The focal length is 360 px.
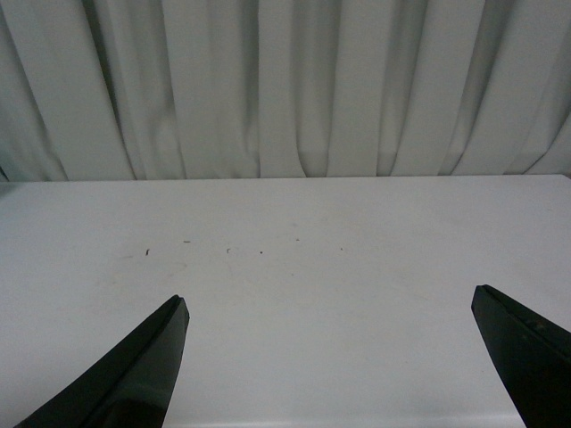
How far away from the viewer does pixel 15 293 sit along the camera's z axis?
47.4 centimetres

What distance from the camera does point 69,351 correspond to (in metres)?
0.395

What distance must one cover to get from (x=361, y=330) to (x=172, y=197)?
44.8 cm

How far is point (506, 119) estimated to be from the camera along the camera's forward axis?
603 millimetres

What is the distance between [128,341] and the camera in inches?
3.11

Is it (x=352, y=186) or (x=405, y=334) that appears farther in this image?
(x=352, y=186)

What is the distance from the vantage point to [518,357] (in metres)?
0.078

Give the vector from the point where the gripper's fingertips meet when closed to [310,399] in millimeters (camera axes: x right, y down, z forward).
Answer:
(16, 154, 242)

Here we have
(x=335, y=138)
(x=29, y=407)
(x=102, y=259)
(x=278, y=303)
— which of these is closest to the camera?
(x=29, y=407)

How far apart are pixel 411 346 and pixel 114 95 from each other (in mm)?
587

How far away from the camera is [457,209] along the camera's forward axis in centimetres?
65.1

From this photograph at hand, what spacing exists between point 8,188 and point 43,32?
1.197 feet

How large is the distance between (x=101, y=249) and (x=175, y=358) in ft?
1.725

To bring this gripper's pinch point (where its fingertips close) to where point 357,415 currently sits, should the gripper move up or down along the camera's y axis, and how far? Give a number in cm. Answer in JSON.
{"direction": "down", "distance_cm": 16.1}

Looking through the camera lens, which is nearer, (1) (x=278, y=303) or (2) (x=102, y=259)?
(1) (x=278, y=303)

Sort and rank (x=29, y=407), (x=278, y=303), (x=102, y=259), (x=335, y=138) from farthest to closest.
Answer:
(x=335, y=138), (x=102, y=259), (x=278, y=303), (x=29, y=407)

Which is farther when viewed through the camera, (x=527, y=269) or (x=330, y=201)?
(x=330, y=201)

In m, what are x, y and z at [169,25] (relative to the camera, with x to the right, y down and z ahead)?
(-0.168, -0.280, 0.512)

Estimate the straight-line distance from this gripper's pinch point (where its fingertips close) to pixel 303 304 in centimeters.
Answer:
36.4

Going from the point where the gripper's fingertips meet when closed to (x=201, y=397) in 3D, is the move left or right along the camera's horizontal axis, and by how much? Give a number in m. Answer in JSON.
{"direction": "left", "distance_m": 0.091}

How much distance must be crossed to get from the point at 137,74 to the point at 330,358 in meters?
0.502

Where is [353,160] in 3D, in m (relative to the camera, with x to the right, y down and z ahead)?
(0.125, -0.107, 0.656)

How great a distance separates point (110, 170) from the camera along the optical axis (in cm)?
66.0

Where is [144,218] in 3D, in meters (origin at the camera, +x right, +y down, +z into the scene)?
(-0.251, 0.000, 0.629)

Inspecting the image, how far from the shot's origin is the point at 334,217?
630 mm

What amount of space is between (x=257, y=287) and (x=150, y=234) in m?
0.221

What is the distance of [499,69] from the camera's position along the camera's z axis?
561mm
